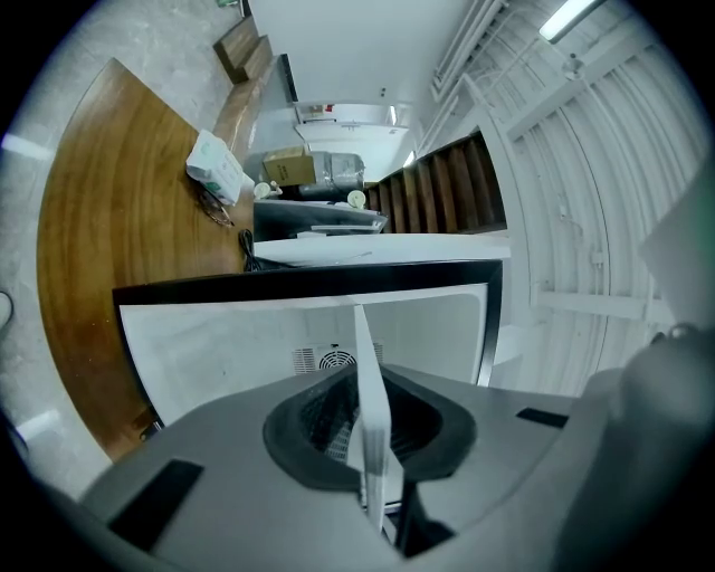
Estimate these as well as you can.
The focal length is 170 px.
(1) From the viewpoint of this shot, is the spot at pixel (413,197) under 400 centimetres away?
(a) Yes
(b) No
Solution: (a)
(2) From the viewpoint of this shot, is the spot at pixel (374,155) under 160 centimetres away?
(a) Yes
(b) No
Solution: (b)
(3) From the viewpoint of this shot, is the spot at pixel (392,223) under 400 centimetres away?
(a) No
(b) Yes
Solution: (b)
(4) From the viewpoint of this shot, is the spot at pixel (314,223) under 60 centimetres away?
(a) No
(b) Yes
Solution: (a)
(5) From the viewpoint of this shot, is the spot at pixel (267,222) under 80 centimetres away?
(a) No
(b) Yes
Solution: (a)
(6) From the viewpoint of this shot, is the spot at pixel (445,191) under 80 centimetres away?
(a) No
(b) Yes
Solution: (a)
